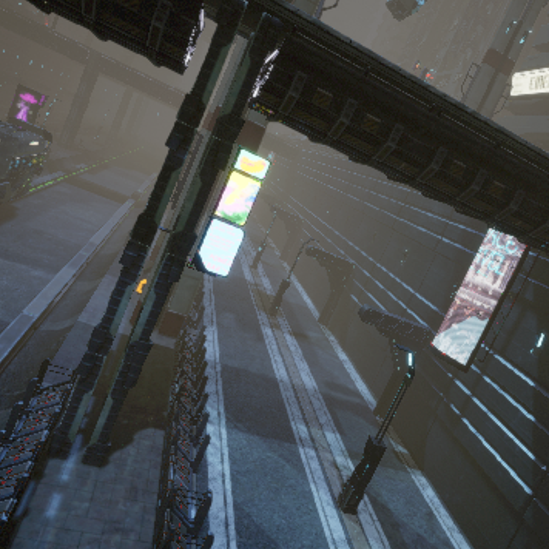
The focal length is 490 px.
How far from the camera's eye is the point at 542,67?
3956 centimetres

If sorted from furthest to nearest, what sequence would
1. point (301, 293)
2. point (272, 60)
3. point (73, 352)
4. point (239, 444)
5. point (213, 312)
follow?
point (301, 293) → point (213, 312) → point (73, 352) → point (239, 444) → point (272, 60)

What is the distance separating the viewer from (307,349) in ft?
94.9

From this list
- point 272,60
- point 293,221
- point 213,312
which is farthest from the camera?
point 293,221

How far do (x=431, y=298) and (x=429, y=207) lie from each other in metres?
5.84

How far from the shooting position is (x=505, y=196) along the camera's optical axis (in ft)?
41.9

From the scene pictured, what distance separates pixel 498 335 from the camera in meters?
18.6

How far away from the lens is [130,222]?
44.2 metres

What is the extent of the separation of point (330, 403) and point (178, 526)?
12.1 metres

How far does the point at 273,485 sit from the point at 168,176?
9.97 m

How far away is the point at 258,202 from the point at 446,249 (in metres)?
58.2

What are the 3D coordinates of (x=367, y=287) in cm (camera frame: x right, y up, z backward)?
(608, -82, -3094)

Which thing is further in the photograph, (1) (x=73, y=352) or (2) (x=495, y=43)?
(2) (x=495, y=43)

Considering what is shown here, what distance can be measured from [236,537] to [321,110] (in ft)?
36.1

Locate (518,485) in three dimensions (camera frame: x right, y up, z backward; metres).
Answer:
(7.90, -6.76, -15.18)

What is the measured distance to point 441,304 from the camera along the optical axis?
2297cm

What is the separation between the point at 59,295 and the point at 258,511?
15544 mm

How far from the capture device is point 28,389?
46.2 ft

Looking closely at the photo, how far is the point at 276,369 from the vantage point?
24.4 metres

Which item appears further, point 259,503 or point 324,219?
point 324,219

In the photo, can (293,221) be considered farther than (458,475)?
Yes

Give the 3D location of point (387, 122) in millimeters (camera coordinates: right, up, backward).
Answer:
(2949, 3898, -12282)

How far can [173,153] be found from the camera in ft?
38.4
